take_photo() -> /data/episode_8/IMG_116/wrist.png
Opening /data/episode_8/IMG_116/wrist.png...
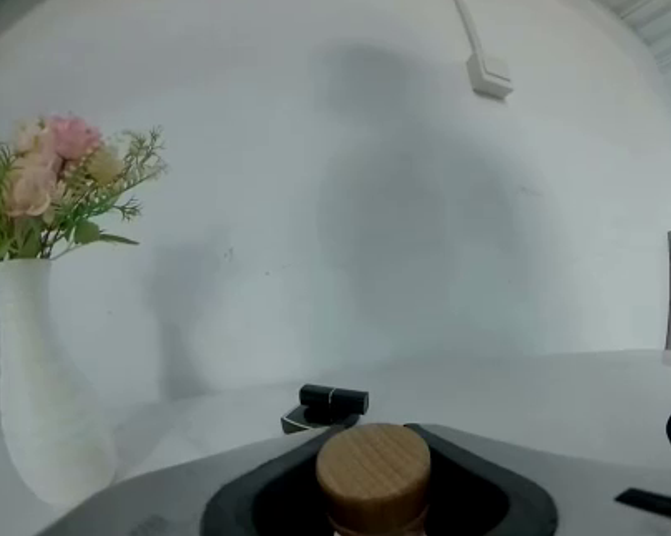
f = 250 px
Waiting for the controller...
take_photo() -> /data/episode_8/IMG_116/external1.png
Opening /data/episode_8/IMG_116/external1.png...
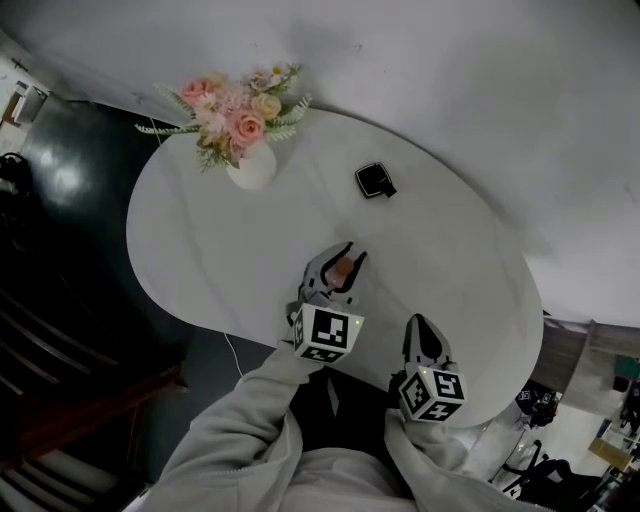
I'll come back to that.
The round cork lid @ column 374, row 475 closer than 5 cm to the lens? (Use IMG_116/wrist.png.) no
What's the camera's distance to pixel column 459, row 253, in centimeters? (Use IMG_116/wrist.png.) 41.3
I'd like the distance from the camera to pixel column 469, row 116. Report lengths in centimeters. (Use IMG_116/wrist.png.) 43.3
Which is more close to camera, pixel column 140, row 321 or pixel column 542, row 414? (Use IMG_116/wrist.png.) pixel column 542, row 414
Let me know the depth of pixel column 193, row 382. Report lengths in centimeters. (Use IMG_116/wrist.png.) 36.4
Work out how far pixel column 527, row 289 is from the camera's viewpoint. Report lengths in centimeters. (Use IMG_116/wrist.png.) 41.9
